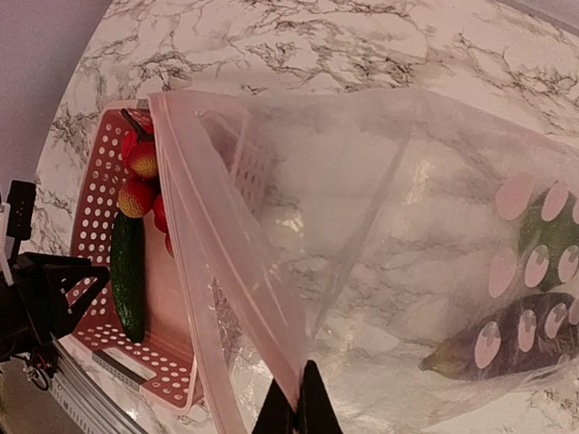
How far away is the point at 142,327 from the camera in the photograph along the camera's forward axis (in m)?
0.36

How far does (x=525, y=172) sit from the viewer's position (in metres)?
0.25

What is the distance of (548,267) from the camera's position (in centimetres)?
23.3

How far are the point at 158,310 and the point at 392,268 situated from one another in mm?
276

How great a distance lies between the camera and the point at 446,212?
0.28 metres

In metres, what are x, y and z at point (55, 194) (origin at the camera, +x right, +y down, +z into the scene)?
(-0.420, -0.040, 0.478)

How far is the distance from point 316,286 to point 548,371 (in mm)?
260

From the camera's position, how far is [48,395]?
1.506ft

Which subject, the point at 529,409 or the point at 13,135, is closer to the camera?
the point at 529,409

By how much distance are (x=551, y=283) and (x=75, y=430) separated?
2.472ft

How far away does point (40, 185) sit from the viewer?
50.3cm

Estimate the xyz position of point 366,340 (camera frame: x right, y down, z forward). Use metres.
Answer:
(0.075, 0.119, 0.293)

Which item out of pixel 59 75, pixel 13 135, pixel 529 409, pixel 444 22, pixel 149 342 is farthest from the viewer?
pixel 59 75

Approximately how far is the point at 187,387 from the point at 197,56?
0.40 meters

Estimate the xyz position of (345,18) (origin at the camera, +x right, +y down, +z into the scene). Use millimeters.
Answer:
(67, -233, 329)

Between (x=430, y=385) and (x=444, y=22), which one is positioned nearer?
(x=430, y=385)

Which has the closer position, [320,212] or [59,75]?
[320,212]

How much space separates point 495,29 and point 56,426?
38.39 inches

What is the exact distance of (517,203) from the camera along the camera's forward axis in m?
0.25

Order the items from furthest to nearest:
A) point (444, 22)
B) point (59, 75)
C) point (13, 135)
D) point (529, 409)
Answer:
1. point (59, 75)
2. point (13, 135)
3. point (444, 22)
4. point (529, 409)

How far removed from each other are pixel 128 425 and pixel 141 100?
0.46 m

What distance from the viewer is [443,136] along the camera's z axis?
0.937 ft

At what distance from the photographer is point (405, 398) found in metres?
0.27
